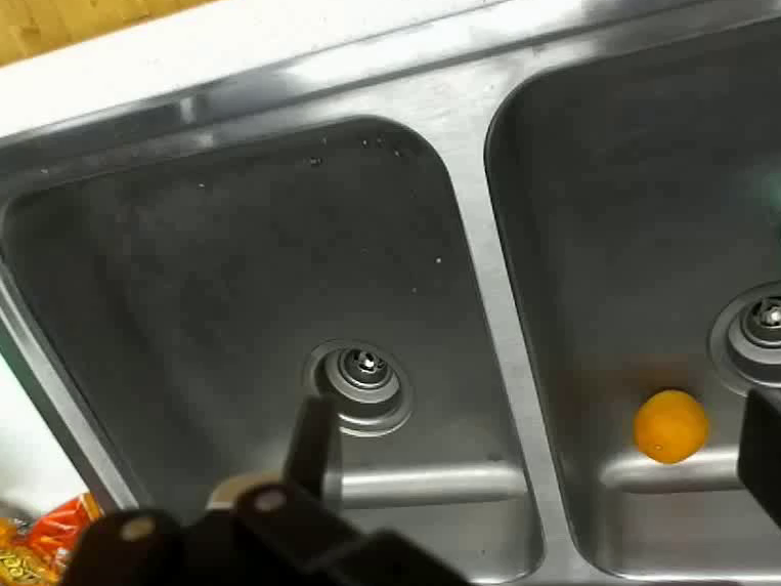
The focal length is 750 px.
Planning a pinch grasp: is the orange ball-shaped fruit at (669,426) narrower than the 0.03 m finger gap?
No.
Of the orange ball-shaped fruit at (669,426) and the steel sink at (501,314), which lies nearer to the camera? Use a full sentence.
Between the orange ball-shaped fruit at (669,426) and the steel sink at (501,314), the lens is nearest to the steel sink.
